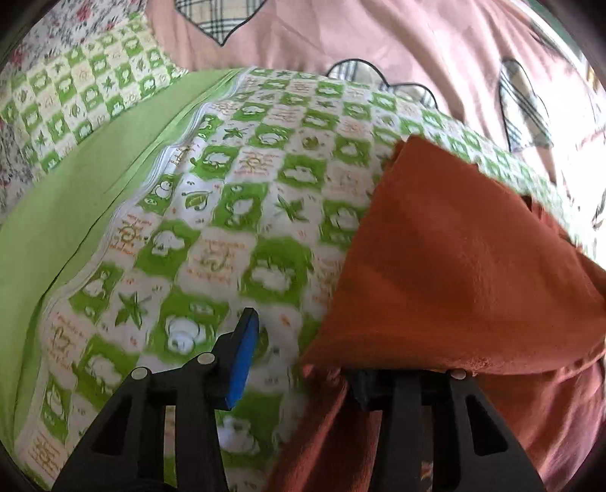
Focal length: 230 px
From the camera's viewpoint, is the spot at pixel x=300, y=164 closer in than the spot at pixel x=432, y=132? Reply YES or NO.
YES
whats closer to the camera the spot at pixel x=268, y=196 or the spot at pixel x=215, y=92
the spot at pixel x=268, y=196
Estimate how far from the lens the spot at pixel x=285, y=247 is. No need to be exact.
0.15m
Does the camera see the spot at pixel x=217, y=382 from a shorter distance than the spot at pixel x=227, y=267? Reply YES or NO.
YES
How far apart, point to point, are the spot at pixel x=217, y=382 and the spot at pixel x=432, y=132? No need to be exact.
0.36m
